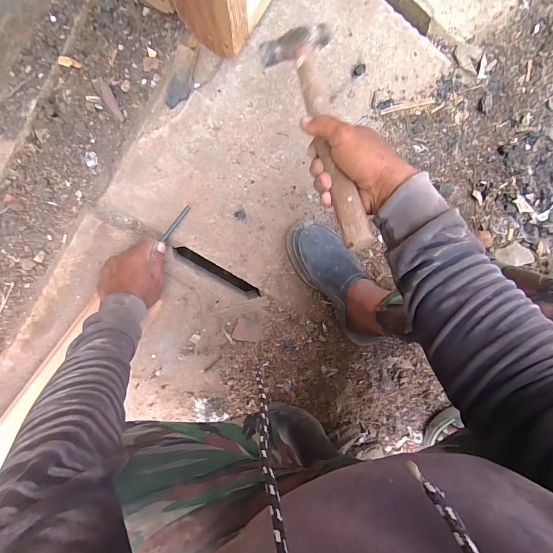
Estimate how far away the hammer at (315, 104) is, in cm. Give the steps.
Edge pixels: (302, 25), (348, 249)
True span across the view ~ 28.5 cm
Span in pixels = sqrt((348 - 302)**2 + (249 - 25)**2) = 229 px
Focal length ~ 320 px
Distance from the camera = focal length * true span / span in pixels = 320 * 28.5 / 229 = 39.8 cm
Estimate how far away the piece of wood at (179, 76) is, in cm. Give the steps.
Edge pixels: (187, 45), (171, 109)
True span across the view ~ 11.2 cm
Span in pixels = sqrt((187 - 171)**2 + (109 - 45)**2) = 66 px
Distance from the camera = focal length * true span / span in pixels = 320 * 11.2 / 66 = 54.3 cm
